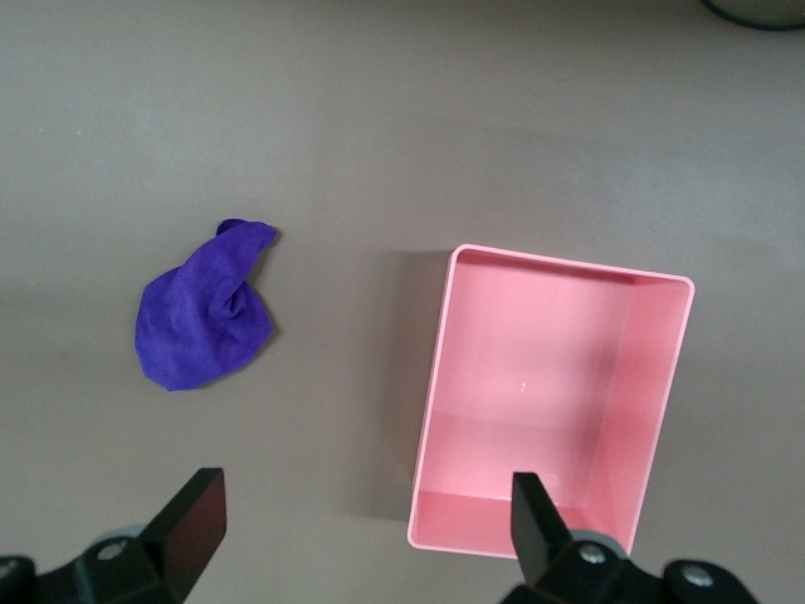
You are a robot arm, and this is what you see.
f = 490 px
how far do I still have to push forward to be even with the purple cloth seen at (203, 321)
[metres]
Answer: 0.368m
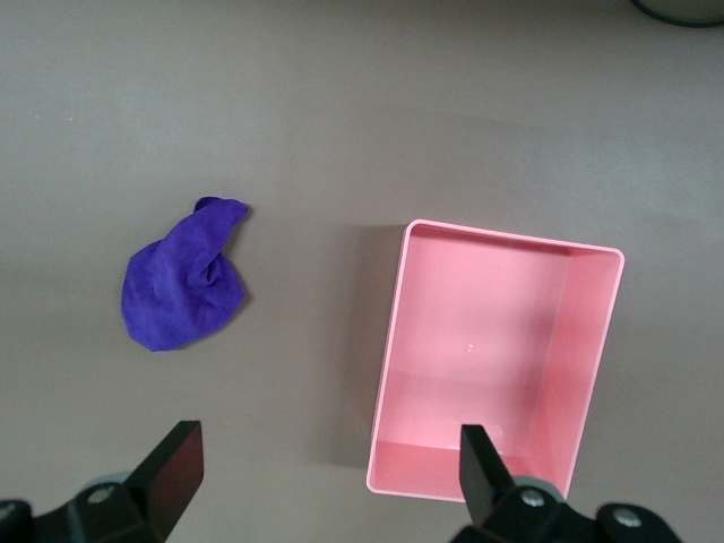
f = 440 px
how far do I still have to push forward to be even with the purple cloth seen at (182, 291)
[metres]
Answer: 0.368m
